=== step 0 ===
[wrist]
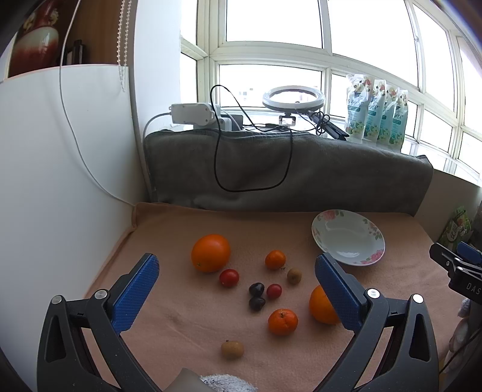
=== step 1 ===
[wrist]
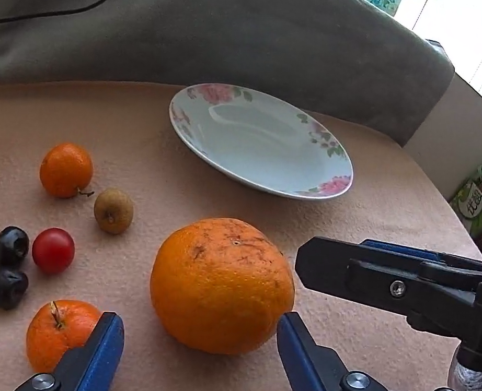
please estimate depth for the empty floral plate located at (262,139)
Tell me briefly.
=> It's 329 mm away.
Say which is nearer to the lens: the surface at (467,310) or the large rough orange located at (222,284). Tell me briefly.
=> The surface at (467,310) is in front.
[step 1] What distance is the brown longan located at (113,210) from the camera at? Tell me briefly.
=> Around 179 mm.
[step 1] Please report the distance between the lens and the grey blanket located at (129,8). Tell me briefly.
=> It's roughly 247 mm from the lens.
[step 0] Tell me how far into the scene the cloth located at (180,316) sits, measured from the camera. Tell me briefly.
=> It's roughly 230 mm from the lens.
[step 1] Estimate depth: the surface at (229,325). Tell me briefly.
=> About 125 mm from the camera.
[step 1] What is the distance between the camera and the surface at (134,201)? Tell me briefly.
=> Approximately 214 mm.
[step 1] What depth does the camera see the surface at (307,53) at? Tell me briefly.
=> About 354 mm from the camera.
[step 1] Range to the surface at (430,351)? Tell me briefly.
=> 202 mm.
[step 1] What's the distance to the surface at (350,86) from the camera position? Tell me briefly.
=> That's 410 mm.
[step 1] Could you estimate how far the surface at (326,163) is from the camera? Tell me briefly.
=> It's roughly 313 mm from the lens.
